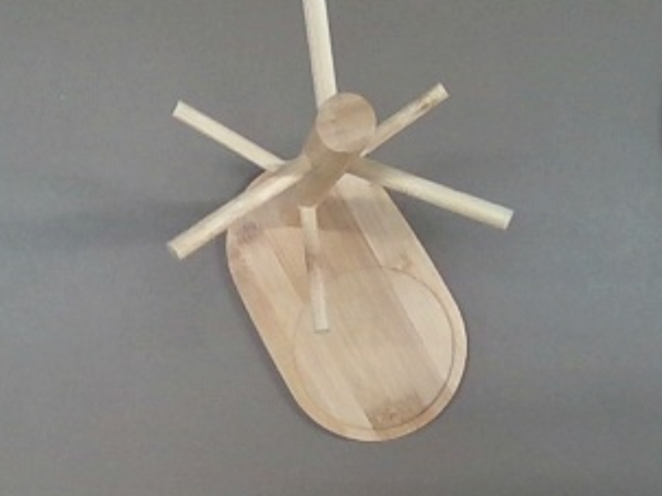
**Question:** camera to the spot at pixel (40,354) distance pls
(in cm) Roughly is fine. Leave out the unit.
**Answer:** 61

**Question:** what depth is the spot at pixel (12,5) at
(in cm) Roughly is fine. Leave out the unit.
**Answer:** 63

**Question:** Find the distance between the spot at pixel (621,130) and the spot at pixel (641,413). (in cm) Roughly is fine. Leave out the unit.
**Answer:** 21

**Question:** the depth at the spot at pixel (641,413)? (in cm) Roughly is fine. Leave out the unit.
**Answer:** 66

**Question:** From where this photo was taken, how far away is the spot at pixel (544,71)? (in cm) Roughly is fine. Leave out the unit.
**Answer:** 67

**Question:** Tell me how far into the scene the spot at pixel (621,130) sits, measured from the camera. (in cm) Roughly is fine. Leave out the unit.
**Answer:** 68

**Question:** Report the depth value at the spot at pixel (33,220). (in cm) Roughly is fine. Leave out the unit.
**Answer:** 61

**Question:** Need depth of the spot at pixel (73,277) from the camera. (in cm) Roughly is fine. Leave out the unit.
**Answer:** 61

